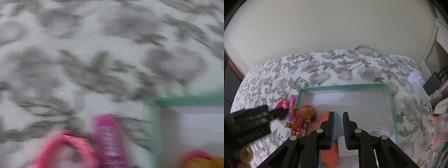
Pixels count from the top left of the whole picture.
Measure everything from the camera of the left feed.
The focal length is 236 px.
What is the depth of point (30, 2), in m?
0.268
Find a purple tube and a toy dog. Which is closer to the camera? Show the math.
Purple tube: at (113, 159), depth ≈ 19.2 cm
Toy dog: at (195, 163), depth ≈ 17.1 cm
Compare the depths: 17.1 < 19.2
Closer: toy dog
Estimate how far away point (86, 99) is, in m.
0.222
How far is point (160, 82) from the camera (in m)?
0.237
